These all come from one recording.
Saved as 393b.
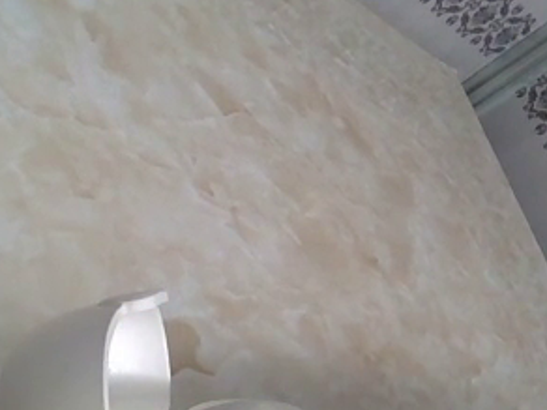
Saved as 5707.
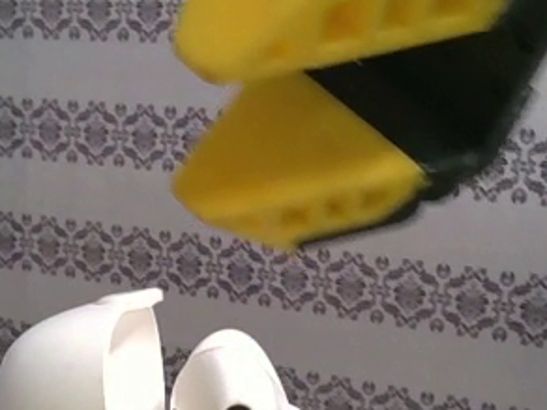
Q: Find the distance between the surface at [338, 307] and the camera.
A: About 30 inches.
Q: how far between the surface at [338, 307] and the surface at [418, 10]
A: About 25 inches.
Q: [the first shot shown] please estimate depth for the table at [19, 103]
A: About 13 inches.
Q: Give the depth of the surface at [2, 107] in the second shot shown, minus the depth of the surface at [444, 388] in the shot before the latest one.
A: 15 inches.
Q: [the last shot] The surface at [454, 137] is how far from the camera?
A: About 8 inches.
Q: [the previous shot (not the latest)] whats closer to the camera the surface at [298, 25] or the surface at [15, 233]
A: The surface at [15, 233].
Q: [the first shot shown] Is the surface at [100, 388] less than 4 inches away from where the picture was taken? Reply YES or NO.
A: YES.
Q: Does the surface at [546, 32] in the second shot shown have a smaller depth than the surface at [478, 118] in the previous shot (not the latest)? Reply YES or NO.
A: YES.
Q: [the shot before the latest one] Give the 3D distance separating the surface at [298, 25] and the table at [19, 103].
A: About 14 inches.
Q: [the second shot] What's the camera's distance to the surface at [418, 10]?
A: About 6 inches.
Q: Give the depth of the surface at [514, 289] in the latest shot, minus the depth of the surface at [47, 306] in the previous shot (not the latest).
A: 17 inches.
